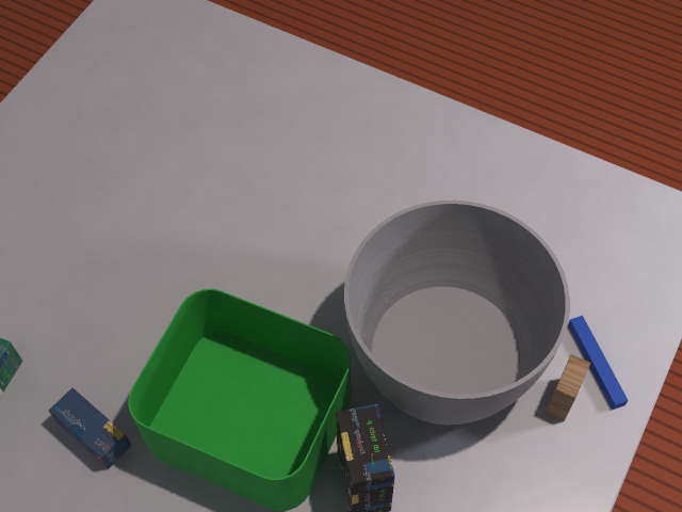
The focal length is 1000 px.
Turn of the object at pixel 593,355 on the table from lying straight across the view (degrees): 70
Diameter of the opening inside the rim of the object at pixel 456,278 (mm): 226
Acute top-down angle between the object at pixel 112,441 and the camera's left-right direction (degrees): 40
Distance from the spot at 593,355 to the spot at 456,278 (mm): 181
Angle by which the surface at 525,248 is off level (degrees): 85
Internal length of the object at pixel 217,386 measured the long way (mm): 196
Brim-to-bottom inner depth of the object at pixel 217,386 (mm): 103
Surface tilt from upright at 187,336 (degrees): 0
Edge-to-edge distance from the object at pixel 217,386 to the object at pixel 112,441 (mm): 16
